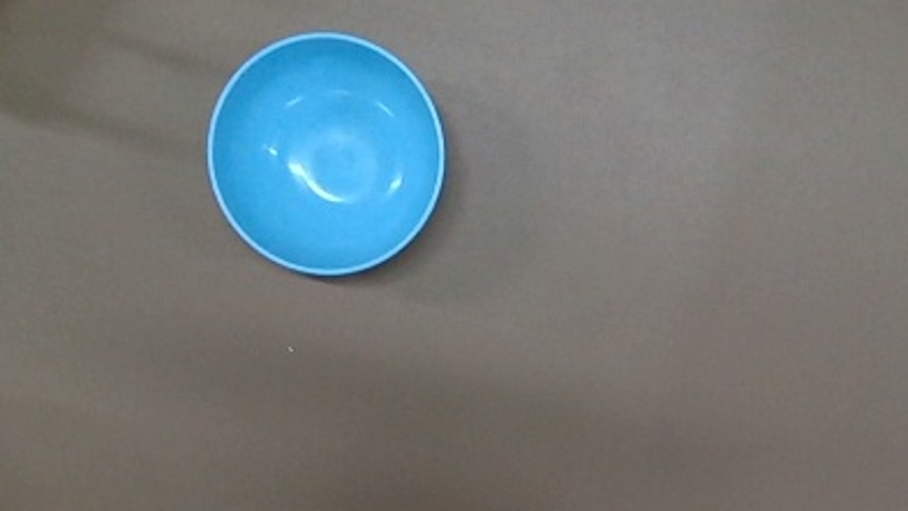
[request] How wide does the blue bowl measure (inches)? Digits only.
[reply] 5.2
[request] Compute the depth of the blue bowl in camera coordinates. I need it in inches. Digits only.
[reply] 21.1
